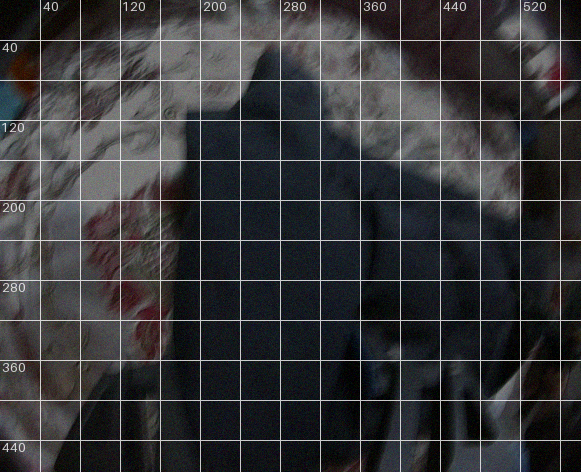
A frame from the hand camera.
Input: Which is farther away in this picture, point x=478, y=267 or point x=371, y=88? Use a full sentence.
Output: Between point x=478, y=267 and point x=371, y=88, the more distant from the lens is point x=371, y=88.
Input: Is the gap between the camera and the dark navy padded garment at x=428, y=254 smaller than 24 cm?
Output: Yes.
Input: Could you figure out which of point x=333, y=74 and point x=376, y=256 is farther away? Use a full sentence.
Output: Checking point x=333, y=74 against point x=376, y=256, the farther from the camera turns out to be point x=333, y=74.
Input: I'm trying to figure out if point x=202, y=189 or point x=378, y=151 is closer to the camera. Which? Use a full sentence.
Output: Between point x=202, y=189 and point x=378, y=151, the lens is nearest to point x=202, y=189.
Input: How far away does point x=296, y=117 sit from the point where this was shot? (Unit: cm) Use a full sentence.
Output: The estimated depth of point x=296, y=117 from the camera is 10.2 cm.
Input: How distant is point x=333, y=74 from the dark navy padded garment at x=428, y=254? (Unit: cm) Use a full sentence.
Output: The vector from the dark navy padded garment at x=428, y=254 to point x=333, y=74 has a length of 34.1 cm.
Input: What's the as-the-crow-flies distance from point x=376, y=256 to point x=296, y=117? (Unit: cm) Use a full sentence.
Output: Taking depth into account, point x=376, y=256 and point x=296, y=117 are 8.8 cm apart.
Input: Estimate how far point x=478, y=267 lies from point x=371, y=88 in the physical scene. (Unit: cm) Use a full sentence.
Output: A straight line from point x=371, y=88 to point x=478, y=267 would be 40.4 cm long.
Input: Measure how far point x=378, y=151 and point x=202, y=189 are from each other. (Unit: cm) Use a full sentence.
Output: Point x=378, y=151 and point x=202, y=189 are 35.3 cm apart.
